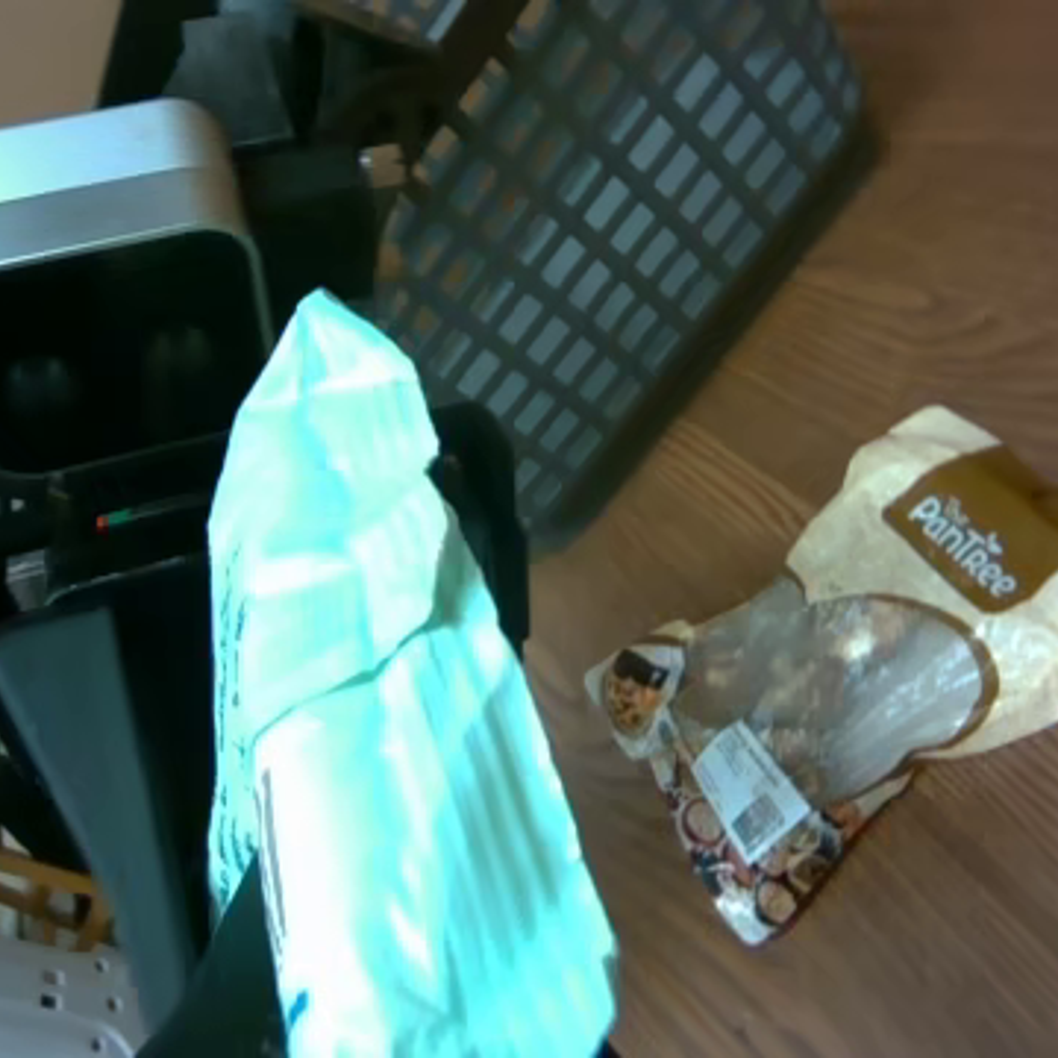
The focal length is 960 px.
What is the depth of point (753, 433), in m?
0.54
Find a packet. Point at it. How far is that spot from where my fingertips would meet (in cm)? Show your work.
Where the fingertips would meet: pixel (410, 876), depth ~ 9.5 cm
Packet: pixel (980, 601), depth ~ 38.2 cm
Forward = object depth - fingertip depth = 38.2 - 9.5 = 28.7 cm
Right of the fingertips ~ 22.9 cm
Down from the fingertips ~ -0.4 cm
Total distance = sqrt(forward**2 + right**2 + down**2) = sqrt(28.7**2 + 22.9**2 + (-0.4)**2) = 36.7 cm
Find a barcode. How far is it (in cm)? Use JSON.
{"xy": [756, 821], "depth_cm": 39.9}
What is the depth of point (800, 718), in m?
0.41
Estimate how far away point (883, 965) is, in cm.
36.9
